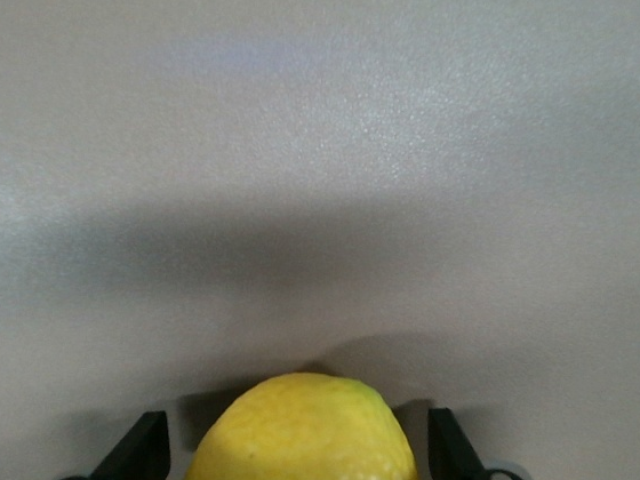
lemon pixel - 298,465
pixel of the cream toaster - cream toaster not visible
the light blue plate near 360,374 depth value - no light blue plate in view
